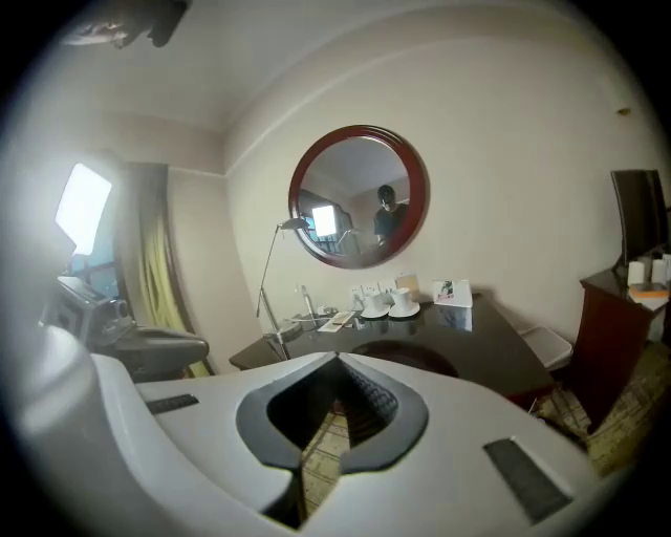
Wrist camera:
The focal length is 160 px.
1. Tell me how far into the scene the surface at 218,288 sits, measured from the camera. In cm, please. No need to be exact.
115 centimetres
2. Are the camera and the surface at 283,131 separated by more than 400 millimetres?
yes
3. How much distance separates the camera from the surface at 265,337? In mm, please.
836 millimetres
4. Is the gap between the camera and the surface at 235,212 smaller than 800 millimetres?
no
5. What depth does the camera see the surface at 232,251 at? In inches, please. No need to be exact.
51 inches
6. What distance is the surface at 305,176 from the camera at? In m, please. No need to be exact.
0.88 metres
